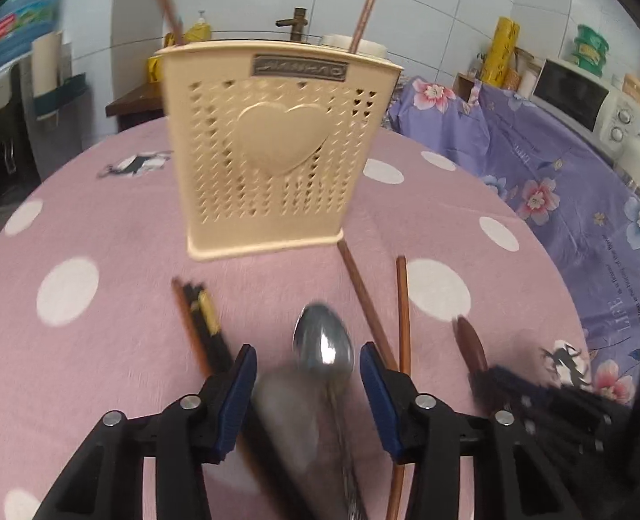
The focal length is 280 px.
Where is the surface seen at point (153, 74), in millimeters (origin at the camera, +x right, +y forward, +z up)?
(-579, 689, 684)

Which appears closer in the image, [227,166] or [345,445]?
[345,445]

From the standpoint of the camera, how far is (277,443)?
12.5cm

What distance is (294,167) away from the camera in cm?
17.3

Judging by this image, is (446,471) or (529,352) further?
(529,352)

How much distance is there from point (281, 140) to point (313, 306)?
0.103m

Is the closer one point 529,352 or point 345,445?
point 345,445

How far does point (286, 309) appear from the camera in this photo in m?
0.188

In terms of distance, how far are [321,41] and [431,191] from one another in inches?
21.37

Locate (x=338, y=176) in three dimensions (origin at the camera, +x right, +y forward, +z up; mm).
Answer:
(13, 191, 60)

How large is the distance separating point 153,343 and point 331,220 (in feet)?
0.532

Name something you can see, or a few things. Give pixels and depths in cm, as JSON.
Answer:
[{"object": "cream holder", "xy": [272, 157], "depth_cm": 16.1}]

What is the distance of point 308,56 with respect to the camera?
0.384 feet

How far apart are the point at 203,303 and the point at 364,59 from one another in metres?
0.182

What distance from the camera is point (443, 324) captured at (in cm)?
20.3

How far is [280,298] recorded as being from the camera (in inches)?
7.61

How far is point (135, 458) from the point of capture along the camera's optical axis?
54mm

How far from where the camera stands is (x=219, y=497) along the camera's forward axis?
96mm
